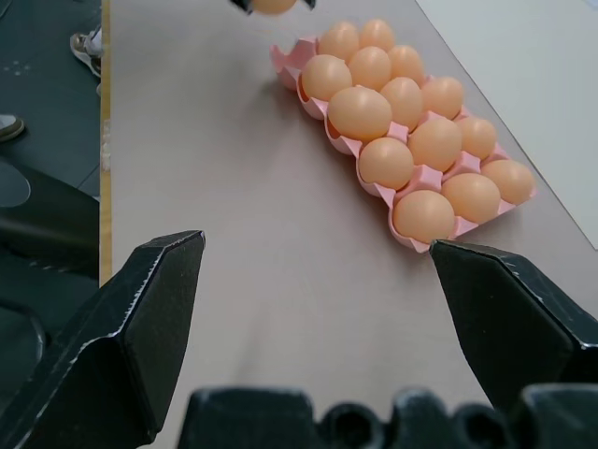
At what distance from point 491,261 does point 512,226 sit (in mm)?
269

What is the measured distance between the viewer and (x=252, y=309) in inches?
8.61

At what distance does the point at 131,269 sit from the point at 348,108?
23.2cm

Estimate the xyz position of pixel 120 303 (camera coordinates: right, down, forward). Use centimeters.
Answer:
(-2.9, 1.3, 6.1)

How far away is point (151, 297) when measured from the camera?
0.216 ft

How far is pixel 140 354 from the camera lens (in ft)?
0.199

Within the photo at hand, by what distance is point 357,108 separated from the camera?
26.9cm

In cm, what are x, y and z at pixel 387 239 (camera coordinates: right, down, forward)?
(6.8, 1.2, 27.1)

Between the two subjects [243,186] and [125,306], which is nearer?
[125,306]

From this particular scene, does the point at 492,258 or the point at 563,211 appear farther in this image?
the point at 563,211

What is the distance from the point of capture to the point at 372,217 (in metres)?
0.280

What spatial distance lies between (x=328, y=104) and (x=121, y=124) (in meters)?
0.159

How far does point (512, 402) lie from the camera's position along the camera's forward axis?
7.0 cm

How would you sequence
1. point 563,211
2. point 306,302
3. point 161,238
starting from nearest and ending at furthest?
point 161,238 < point 306,302 < point 563,211

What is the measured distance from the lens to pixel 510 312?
0.229ft

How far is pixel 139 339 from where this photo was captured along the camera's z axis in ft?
0.198

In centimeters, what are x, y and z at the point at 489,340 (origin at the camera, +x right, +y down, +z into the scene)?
(4.1, 2.5, 7.7)

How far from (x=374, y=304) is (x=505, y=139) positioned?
0.831ft

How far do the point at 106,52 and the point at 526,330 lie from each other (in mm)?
372

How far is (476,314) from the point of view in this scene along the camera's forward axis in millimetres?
82

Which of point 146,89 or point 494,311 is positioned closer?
point 494,311

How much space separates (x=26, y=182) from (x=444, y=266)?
43.6 centimetres

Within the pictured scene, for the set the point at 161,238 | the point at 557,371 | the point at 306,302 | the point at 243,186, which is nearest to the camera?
the point at 557,371
